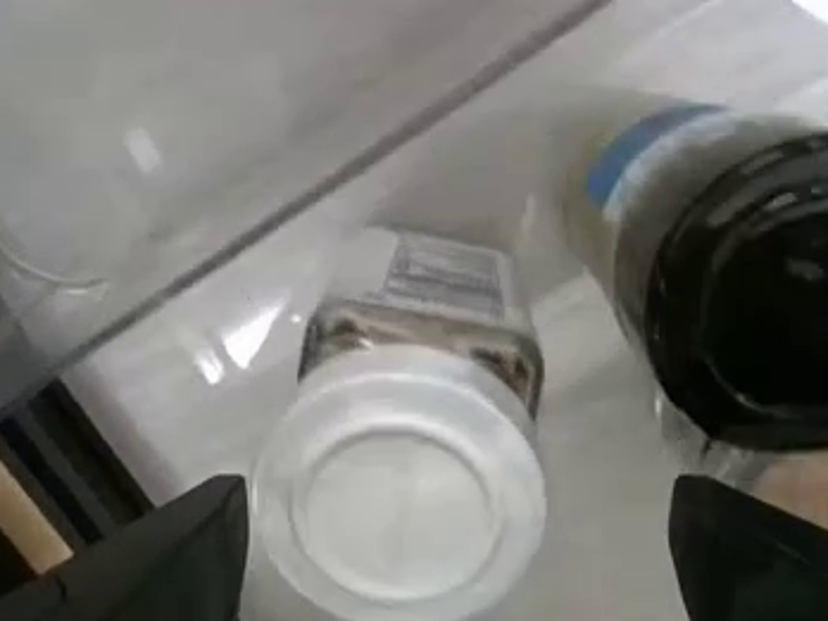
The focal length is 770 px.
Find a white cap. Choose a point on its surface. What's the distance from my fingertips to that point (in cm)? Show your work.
Where the fingertips would meet: at (469, 515), depth ≈ 11.0 cm
White cap: at (396, 481), depth ≈ 10.3 cm
Ahead = object depth − fingertip depth = 10.3 − 11.0 = -0.7 cm
Right of the fingertips ≈ -1.0 cm
Down from the fingertips ≈ -0.6 cm
Distance = √(ahead² + right² + down²) = √((-0.7)² + (-1.0)² + (-0.6)²) = 1.4 cm
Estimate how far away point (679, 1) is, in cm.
18.3
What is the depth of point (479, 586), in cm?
10.7
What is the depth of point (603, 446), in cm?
22.8
